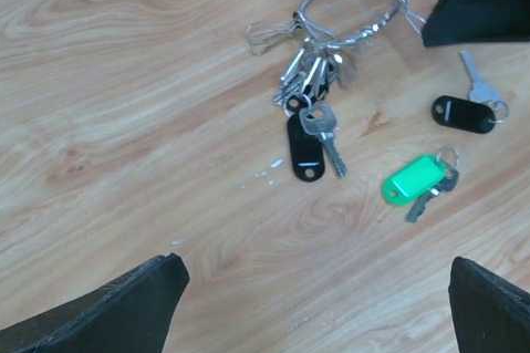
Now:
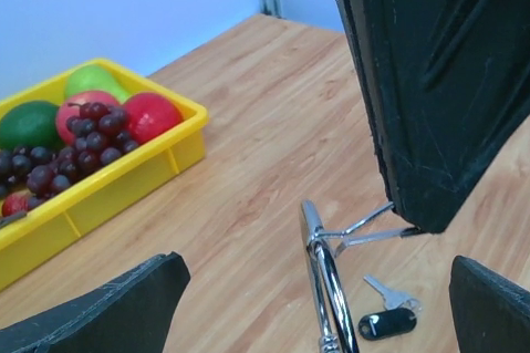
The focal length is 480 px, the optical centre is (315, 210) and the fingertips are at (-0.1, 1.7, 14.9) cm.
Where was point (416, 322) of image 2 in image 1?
[493, 128]
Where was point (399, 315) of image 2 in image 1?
[480, 112]
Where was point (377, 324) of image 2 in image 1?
[453, 111]
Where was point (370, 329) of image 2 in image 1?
[443, 111]
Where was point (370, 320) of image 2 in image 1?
[447, 102]
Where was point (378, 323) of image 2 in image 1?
[454, 111]
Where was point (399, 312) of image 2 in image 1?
[481, 109]
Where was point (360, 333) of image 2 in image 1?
[431, 112]
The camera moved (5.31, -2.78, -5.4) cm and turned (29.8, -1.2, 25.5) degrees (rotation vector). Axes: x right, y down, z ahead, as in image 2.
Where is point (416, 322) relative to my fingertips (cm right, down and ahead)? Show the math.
Match in image 1: (493, 128)
Lens distortion: small
With the camera's turn undone = (493, 128) rotated by (-29.8, 1.2, -25.5) degrees = (508, 302)
Disparity in x = 508 - 416 = 92 px
Pixels from centre = 508 - 315 = 193 px
Depth = (focal length * move right - pixels from centre * move ahead) / disparity = (480 * 5.31 - 193 * (-5.4)) / 92 = (2548.8 - (-1042.2)) / 92 = 3591 / 92 = 39.0 cm
Right of the camera = (x - centre x) * depth / focal length = (416 - 315) * 39.0 / 480 = 8.2 cm
Down from the camera = (y - centre y) * depth / focal length = (322 - 210) * 39.0 / 480 = 9.1 cm
From the fingertips = (right, down, depth) - fingertips = (8.2, 9.1, 39.0) - (-0.1, 1.7, 14.9) = (8.3, 7.4, 24.1) cm
If I closed now, would that point be between the fingertips? no
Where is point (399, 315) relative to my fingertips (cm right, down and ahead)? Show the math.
Match in image 1: (480, 112)
Lens distortion: small
With the camera's turn undone = (480, 112) rotated by (-29.8, 1.2, -25.5) degrees = (487, 294)
Disparity in x = 487 - 399 = 88 px
Pixels from centre = 487 - 315 = 172 px
Depth = (focal length * move right - pixels from centre * move ahead) / disparity = (480 * 5.31 - 172 * (-5.4)) / 88 = (2548.8 - (-928.8)) / 88 = 3477.6 / 88 = 39.5 cm
Right of the camera = (x - centre x) * depth / focal length = (399 - 315) * 39.5 / 480 = 6.9 cm
Down from the camera = (y - centre y) * depth / focal length = (315 - 210) * 39.5 / 480 = 8.6 cm
From the fingertips = (right, down, depth) - fingertips = (6.9, 8.6, 39.5) - (-0.1, 1.7, 14.9) = (7.0, 6.9, 24.6) cm
If I closed now, would that point be between the fingertips? no
